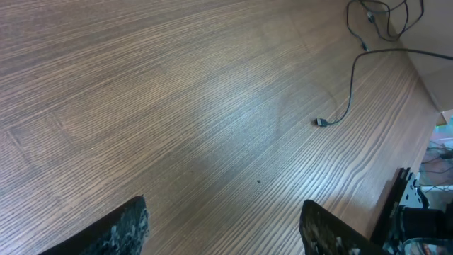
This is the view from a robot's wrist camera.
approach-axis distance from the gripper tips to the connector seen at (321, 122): 32.9 cm.
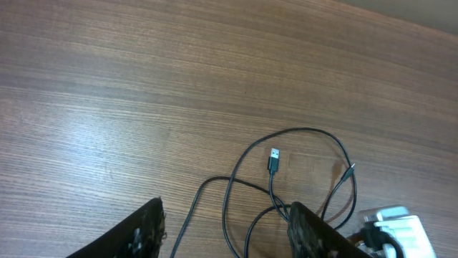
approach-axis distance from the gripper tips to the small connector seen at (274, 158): 19.2 cm.
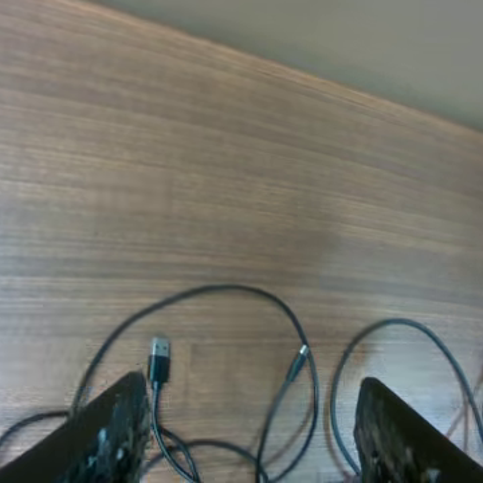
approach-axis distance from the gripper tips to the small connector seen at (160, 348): 16.8 cm.
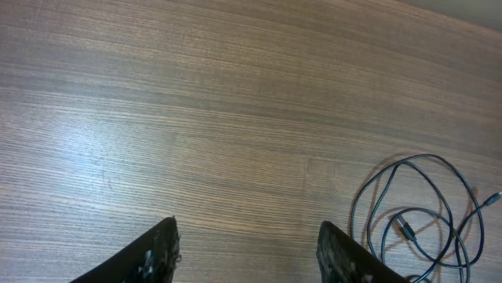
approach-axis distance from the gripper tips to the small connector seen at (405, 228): 17.2 cm.
